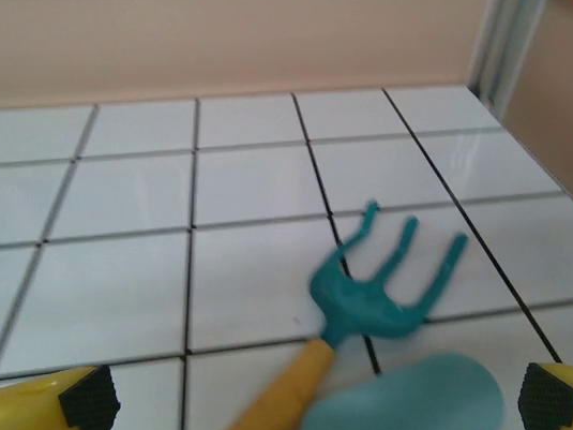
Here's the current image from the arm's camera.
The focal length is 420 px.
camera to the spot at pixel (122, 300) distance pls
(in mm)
The depth is 255 millimeters.
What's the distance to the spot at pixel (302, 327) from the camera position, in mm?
Approximately 239 millimeters.
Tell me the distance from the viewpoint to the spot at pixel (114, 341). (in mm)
Around 235 millimeters.
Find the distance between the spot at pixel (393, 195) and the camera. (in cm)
Roughly 32.6 centimeters from the viewpoint.
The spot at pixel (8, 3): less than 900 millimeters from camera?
yep
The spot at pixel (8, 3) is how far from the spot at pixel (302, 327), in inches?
About 16.2 inches, straight-line.
